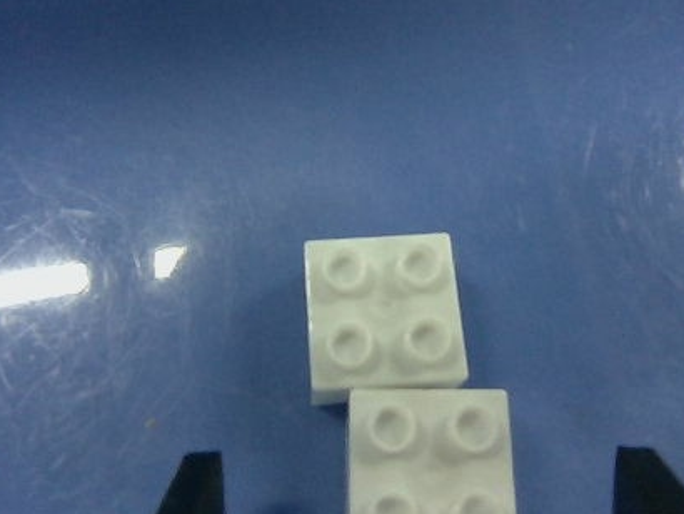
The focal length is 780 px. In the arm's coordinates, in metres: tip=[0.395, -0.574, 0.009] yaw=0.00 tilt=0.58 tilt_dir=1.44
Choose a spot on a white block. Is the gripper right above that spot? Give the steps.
White block: pixel (431, 476)
Going straight down, the gripper lands at: (415, 479)
Gap right in the picture: about 0.002 m
Gap up in the picture: about -0.001 m
Picture right, in the arm's axes = (cos(yaw), sin(yaw)) = (cos(0.00), sin(0.00)) = (1.000, 0.000)
Picture up, in the arm's axes = (-sin(yaw), cos(yaw)) = (0.000, 1.000)
Move = gap right * picture right + gap up * picture up = 0.002 * (1.000, 0.000) + (-0.001) * (0.000, 1.000) = (0.002, -0.001) m
New position = tip + move = (0.395, -0.574) + (0.002, -0.001) = (0.397, -0.575) m
Length of the move = sqrt(0.002^2 + (-0.001)^2) = 0.002 m
Lined up (within 0.02 m)? 0.002 < 0.02, so yes
